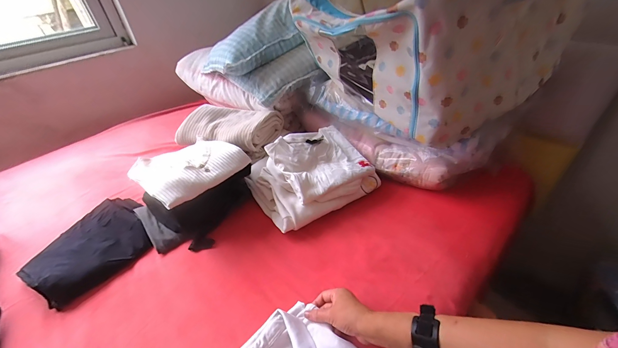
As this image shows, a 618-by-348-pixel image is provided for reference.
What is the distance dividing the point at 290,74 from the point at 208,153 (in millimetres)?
366

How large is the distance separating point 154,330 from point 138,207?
0.341m

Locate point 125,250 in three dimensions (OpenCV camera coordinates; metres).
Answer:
(-0.432, 0.180, 0.627)

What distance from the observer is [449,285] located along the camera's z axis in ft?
1.806

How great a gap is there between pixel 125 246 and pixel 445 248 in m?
0.750

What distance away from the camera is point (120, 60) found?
1.115 metres

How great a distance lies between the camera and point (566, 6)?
22.21 inches

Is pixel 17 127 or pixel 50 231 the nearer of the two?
pixel 50 231

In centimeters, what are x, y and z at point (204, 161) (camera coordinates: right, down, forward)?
(-25.4, -3.1, 64.8)

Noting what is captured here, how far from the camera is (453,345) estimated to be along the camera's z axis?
351 millimetres

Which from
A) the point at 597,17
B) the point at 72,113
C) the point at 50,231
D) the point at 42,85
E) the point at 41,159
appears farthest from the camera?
the point at 72,113

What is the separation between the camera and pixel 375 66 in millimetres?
631

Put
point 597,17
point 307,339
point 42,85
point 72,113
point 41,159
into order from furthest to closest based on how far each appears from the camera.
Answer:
point 72,113
point 42,85
point 41,159
point 597,17
point 307,339

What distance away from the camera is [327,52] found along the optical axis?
2.412 ft

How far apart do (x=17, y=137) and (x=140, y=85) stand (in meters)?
0.510

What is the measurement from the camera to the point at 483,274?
57.8 centimetres

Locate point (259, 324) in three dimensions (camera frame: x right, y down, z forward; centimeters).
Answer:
(-9.5, 28.4, 50.5)

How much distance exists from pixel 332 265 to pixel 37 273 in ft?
2.041

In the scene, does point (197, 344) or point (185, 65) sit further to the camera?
point (185, 65)

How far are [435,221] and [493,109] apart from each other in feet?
0.957

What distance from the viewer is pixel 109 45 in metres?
1.205

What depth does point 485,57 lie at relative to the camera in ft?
1.826
